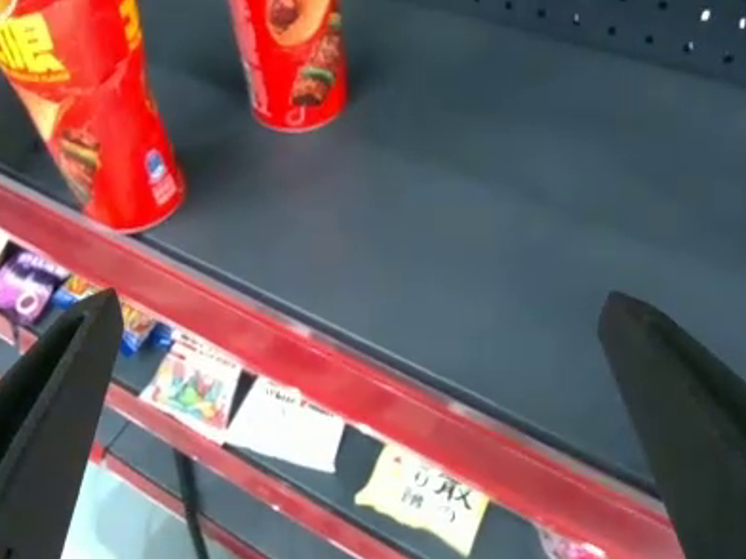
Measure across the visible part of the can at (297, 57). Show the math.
Real size ≈ 5.9 cm
Edges: (245, 63), (343, 52)
Size in pixels = √((343 - 245)² + (63 - 52)²) = 99 px
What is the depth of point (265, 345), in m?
0.337
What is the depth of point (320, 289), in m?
0.334
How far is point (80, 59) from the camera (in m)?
0.268
